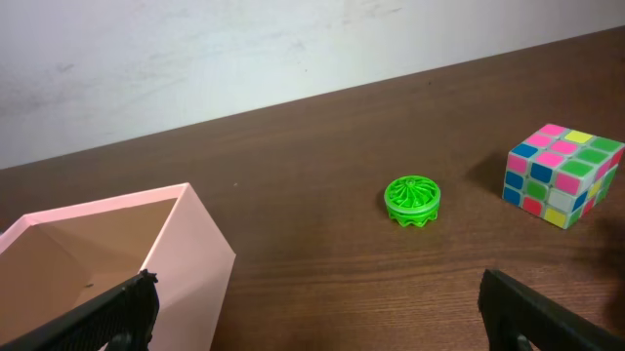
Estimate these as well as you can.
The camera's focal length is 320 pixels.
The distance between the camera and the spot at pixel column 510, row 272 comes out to 24.3 centimeters.
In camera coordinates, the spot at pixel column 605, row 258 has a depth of 23.2 centimeters.
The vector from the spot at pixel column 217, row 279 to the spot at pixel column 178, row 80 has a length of 47.4 centimeters.
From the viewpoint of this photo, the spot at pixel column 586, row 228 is 25.5 centimeters away.
